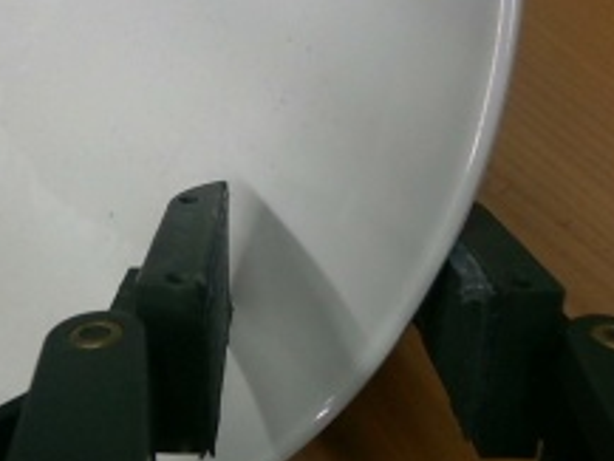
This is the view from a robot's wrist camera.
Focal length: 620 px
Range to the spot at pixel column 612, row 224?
13.2cm

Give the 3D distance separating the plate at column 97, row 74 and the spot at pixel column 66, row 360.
7.0cm

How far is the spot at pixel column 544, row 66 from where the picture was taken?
14.3cm

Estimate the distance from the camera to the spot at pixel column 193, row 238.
7.9cm

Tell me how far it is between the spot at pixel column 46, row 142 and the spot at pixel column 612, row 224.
11.8cm

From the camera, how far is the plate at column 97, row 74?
11.5cm

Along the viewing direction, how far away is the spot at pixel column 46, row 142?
12.2cm

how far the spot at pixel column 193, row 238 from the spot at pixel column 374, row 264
2.4cm

